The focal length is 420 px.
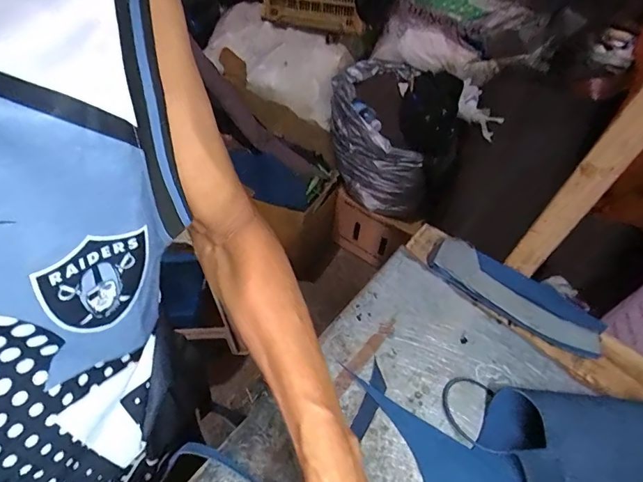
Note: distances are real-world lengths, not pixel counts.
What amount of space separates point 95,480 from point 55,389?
4.36 inches

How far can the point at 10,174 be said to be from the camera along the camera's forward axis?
0.586ft

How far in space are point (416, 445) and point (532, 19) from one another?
1124 millimetres

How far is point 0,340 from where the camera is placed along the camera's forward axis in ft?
0.72

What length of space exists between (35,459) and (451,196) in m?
1.32

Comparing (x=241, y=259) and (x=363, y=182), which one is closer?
(x=241, y=259)

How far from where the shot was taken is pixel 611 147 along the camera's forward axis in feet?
1.73

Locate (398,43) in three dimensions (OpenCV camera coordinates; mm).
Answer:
(266, -679, 1436)

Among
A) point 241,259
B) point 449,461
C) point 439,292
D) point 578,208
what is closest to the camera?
point 241,259

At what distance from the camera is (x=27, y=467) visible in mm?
264

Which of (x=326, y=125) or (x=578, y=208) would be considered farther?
(x=326, y=125)

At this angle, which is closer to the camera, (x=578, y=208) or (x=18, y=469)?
(x=18, y=469)

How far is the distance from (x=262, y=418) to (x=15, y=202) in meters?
0.33

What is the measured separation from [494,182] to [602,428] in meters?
1.05

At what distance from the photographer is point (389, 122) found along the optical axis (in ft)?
4.76

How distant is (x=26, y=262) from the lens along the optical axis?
20.2 centimetres

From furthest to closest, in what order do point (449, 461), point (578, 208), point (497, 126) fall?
point (497, 126), point (578, 208), point (449, 461)

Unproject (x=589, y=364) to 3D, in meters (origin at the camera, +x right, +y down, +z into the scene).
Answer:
(0.330, 0.152, 0.520)

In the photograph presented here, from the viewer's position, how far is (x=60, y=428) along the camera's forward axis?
0.28 metres

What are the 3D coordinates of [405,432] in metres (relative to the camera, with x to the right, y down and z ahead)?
(0.090, 0.204, 0.446)

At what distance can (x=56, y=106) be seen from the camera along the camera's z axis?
0.591 feet

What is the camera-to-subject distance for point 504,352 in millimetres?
511

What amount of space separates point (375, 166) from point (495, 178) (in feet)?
1.28
